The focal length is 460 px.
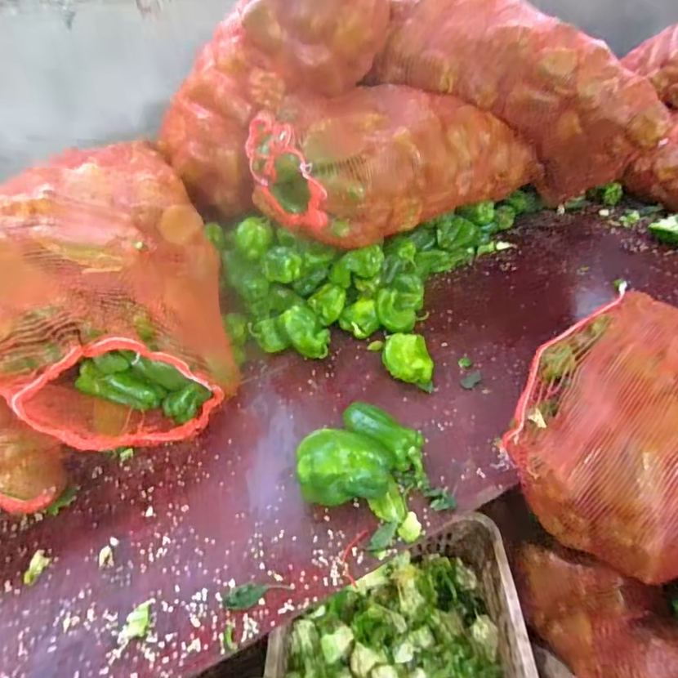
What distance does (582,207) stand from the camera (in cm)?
151.4

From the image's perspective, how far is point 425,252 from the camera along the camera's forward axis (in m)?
1.259

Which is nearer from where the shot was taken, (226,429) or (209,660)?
(209,660)

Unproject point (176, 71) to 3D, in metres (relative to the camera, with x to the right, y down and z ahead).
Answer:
(-0.439, -0.721, 1.243)

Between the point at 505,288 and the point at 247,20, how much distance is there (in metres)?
0.847

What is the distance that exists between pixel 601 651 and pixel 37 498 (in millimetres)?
929

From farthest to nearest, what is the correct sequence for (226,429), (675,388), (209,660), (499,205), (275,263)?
(499,205) → (275,263) → (226,429) → (675,388) → (209,660)

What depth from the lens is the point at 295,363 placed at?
1.003m

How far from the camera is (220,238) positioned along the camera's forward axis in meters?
1.184

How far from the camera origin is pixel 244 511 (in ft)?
2.388

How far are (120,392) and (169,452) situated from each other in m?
0.144

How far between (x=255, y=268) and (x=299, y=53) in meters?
0.467

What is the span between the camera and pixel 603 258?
4.212 feet

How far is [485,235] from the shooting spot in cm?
133.5

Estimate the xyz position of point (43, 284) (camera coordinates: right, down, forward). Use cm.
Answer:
(-46.0, -8.5, 71.9)

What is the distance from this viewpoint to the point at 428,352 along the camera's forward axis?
3.165 feet

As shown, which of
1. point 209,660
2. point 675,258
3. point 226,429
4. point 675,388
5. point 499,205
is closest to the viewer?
point 209,660

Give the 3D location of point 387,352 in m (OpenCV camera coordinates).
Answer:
(0.101, 0.028, 0.957)

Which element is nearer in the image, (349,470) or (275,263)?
(349,470)

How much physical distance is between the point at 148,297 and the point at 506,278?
2.959 ft

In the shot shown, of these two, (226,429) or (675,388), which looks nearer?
(675,388)

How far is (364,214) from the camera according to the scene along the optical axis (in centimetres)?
91.3

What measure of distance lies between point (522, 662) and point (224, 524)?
455 millimetres
